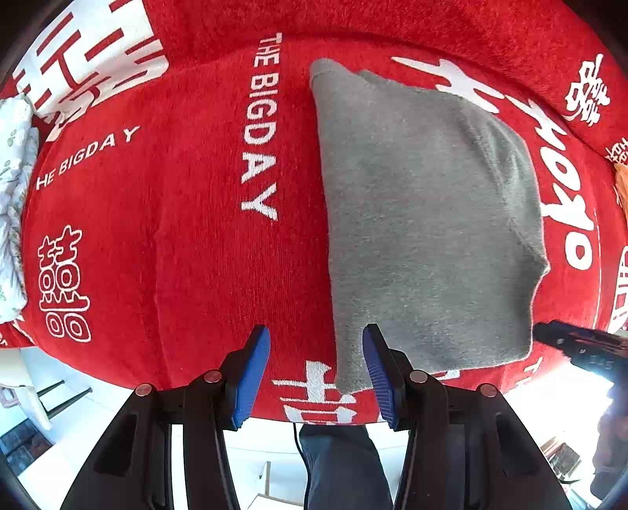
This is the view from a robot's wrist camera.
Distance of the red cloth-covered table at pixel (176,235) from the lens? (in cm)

24.0 cm

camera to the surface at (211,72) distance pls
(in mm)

245 mm

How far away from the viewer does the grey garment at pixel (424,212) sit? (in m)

0.167 m

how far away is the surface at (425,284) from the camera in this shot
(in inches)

6.6 in

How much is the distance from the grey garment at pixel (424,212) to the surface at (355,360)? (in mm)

126 mm

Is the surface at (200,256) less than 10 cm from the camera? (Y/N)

N

